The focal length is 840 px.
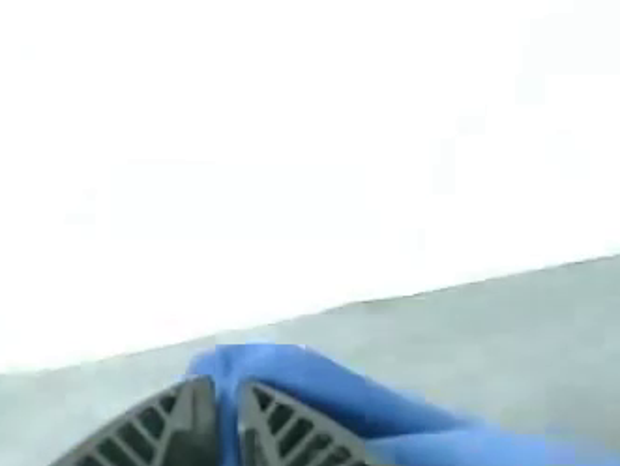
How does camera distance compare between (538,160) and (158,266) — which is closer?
(538,160)

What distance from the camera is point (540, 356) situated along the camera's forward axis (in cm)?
49.0

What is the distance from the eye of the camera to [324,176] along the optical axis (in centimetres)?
50.6

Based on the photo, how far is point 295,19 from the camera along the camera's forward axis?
17.36 inches

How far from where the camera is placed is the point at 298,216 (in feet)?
1.725

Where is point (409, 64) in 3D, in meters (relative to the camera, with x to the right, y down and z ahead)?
(0.053, -0.090, 0.457)

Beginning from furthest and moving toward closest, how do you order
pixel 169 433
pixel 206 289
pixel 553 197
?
pixel 206 289 > pixel 553 197 > pixel 169 433

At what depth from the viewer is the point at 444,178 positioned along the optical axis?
1.657 feet

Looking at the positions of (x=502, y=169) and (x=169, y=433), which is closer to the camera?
(x=169, y=433)

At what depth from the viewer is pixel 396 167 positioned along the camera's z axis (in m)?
0.501

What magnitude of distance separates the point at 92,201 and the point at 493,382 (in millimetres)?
265

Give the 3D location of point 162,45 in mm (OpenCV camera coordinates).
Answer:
(-79, -100, 452)

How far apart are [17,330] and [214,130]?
0.235 m

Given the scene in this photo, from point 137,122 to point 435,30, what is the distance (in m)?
0.174

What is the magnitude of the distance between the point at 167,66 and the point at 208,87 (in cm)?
2.5

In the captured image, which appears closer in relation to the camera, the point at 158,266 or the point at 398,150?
the point at 398,150

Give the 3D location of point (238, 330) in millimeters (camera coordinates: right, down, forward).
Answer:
(-49, 68, 584)

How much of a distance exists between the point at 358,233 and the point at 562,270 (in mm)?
128

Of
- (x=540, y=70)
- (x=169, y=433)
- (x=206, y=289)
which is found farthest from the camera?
(x=206, y=289)

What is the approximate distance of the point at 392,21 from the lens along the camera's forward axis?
1.444ft

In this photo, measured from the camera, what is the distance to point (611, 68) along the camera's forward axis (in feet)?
1.501

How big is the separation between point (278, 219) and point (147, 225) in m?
0.084

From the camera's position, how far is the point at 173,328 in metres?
0.591
